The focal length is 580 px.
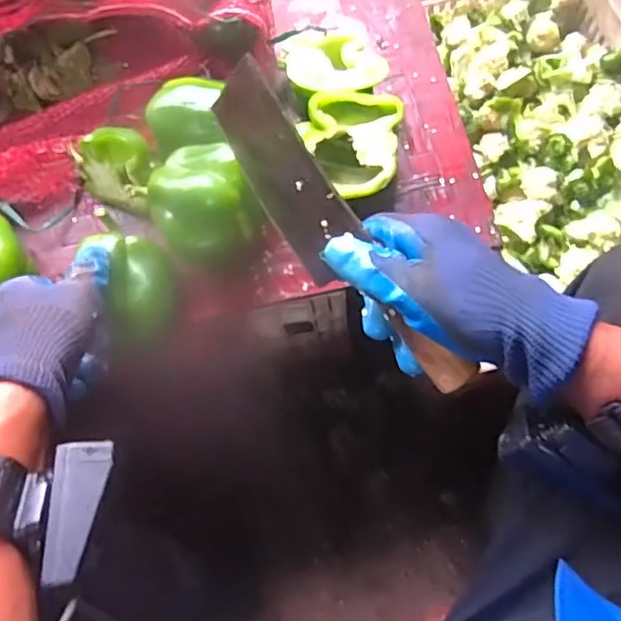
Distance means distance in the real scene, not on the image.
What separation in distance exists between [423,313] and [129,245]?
0.856 ft

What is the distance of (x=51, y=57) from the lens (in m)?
0.552

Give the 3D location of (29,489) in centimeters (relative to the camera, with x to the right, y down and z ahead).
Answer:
(-14.7, 9.2, 33.0)

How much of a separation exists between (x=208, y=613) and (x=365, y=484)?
23.6 centimetres

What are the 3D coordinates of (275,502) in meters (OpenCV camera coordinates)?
(-0.043, 0.241, 0.786)

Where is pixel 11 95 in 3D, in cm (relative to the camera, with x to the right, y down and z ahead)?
(-28.6, -20.8, 55.6)

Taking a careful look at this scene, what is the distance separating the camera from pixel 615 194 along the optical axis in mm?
586

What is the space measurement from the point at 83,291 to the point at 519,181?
44.4 centimetres

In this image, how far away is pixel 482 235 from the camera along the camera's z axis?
0.501 m

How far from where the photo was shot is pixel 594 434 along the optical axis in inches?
12.66

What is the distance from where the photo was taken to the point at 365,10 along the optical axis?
1.870 feet

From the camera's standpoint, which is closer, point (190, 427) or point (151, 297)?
point (151, 297)

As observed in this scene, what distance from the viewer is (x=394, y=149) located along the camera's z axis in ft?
1.579

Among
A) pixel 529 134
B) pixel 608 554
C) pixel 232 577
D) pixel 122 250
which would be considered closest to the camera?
pixel 608 554

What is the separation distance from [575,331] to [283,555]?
0.576 metres

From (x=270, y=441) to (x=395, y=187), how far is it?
1.364 ft

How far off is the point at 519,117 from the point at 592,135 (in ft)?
0.266

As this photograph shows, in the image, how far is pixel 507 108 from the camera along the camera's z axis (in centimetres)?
61.5

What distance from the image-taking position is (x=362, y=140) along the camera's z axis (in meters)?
0.484

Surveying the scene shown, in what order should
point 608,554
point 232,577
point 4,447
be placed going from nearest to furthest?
point 4,447 → point 608,554 → point 232,577

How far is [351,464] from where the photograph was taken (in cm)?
80.4

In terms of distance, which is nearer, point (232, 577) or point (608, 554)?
point (608, 554)

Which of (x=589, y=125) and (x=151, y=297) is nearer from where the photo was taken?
(x=151, y=297)
